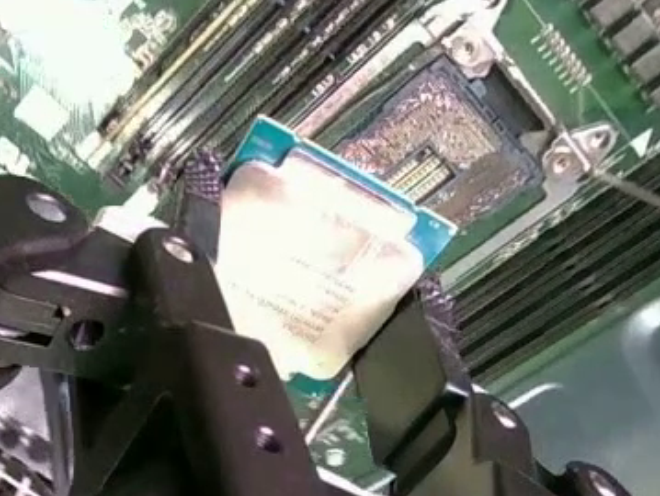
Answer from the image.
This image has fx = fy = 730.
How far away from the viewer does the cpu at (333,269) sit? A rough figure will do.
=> 146 mm
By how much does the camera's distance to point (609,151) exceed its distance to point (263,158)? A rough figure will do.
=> 96 mm
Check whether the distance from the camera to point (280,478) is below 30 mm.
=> No
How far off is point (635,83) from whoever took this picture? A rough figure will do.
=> 224 mm
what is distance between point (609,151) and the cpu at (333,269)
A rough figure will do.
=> 124 mm
